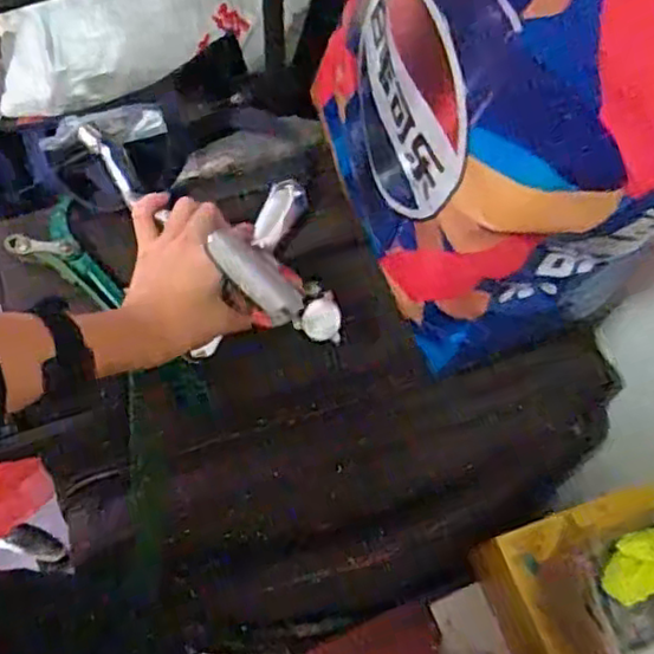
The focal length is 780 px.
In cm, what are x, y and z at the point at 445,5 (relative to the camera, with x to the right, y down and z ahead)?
(5.8, -15.9, 37.8)

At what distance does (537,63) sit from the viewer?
34.4 cm

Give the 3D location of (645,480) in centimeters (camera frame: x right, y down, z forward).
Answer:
(28.4, 13.6, 74.1)

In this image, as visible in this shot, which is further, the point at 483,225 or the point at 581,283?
the point at 581,283

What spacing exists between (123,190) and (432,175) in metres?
0.273

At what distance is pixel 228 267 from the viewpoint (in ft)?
1.655

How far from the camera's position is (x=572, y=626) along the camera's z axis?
651 mm

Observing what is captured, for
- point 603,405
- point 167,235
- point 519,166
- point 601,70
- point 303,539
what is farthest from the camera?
point 603,405

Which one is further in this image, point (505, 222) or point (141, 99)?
point (141, 99)

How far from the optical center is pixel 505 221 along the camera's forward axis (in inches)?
16.06

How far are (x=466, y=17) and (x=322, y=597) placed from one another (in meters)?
0.496

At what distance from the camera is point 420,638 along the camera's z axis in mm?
769

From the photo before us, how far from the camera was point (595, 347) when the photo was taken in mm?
700

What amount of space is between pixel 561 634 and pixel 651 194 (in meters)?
0.443

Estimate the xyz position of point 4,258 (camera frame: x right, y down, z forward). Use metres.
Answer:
(-0.259, -0.055, 0.600)

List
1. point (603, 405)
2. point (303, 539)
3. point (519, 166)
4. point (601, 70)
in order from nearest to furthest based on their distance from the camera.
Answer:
point (601, 70) → point (519, 166) → point (303, 539) → point (603, 405)

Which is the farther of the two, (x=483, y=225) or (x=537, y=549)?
(x=537, y=549)

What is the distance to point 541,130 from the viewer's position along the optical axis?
0.363 metres

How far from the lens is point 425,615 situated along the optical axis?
2.545 feet

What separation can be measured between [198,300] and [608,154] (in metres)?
0.303

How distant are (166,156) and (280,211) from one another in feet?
0.477

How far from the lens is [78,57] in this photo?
0.720 metres

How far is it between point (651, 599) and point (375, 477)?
21.9 cm
